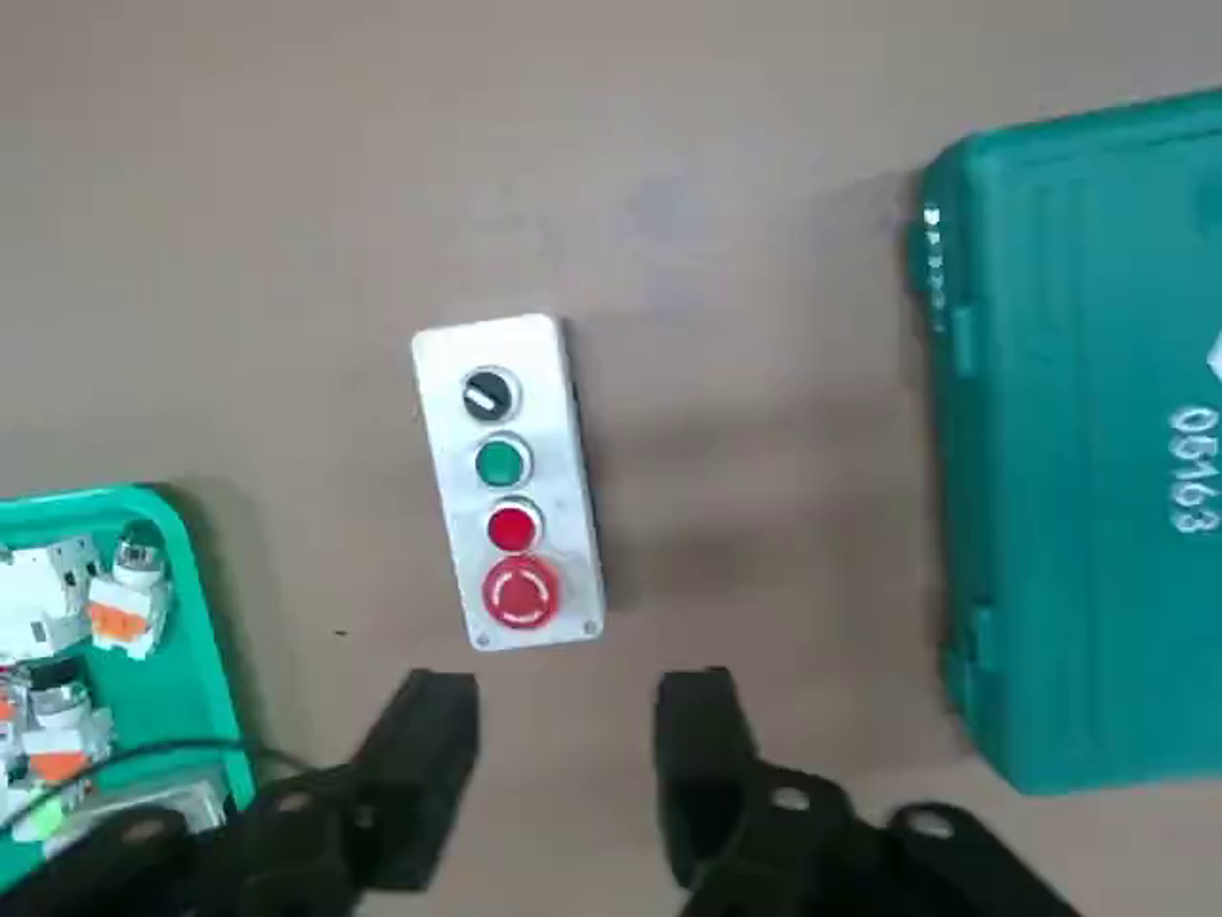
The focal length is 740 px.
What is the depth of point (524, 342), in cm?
35.8
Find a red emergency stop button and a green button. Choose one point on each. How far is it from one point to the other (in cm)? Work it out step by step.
Red emergency stop button: pixel (520, 587), depth ≈ 36.9 cm
Green button: pixel (499, 459), depth ≈ 36.1 cm
Offset across the image ≈ 6.4 cm
Depth offset = 36.9 - 36.1 = 0.8 cm
Distance = √(offset across the image² + depth offset²) = √(6.4² + 0.8²) = 6.4 cm
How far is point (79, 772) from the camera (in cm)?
46.7
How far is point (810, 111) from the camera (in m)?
0.394
